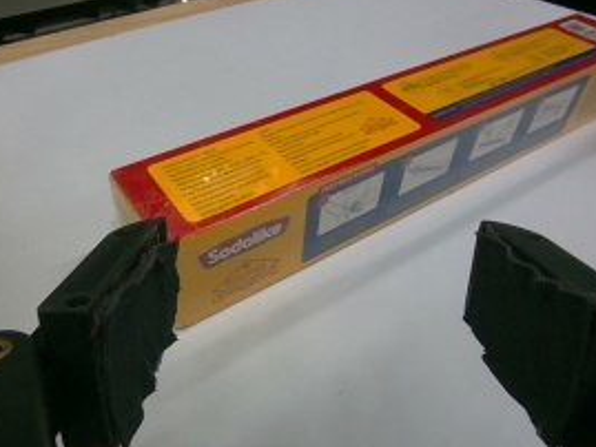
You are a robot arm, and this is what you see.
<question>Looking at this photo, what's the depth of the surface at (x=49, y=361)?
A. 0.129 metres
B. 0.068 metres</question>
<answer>B.</answer>
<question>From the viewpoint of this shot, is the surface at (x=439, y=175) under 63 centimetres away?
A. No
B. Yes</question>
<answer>B.</answer>
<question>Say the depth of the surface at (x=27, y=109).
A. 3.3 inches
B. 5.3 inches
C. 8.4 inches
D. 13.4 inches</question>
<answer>D.</answer>
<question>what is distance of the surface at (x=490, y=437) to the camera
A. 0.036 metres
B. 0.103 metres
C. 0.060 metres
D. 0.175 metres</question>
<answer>D.</answer>
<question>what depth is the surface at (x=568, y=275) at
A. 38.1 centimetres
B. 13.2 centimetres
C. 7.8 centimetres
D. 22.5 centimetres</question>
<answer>C.</answer>
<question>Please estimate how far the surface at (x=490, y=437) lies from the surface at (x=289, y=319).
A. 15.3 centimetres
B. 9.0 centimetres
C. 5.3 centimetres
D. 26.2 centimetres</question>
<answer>B.</answer>
